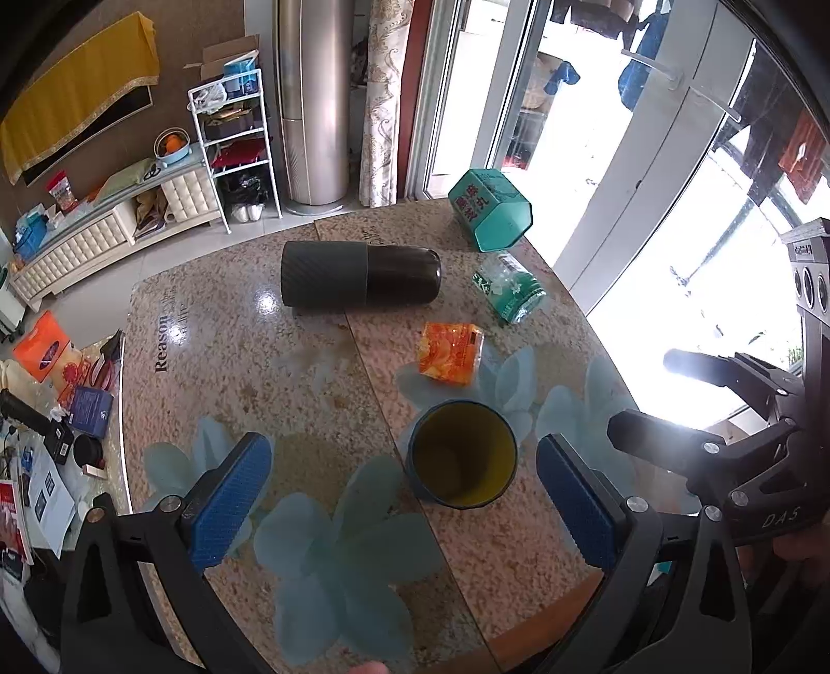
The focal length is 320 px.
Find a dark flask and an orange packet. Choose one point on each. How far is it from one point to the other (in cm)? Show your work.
Dark flask: at (360, 277), depth ~ 32.6 cm
Orange packet: at (451, 355), depth ~ 30.0 cm
Gap in the image plane ~ 12.2 cm
Depth gap = 32.6 - 30.0 = 2.6 cm
Total distance = sqrt(gap in the image plane**2 + depth gap**2) = sqrt(12.2**2 + 2.6**2) = 12.5 cm
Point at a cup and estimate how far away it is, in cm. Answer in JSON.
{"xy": [464, 454], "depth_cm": 28.6}
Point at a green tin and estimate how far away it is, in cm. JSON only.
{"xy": [490, 209], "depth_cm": 38.5}
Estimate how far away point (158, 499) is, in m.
0.237
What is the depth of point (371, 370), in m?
0.345
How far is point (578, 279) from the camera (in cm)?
76.2
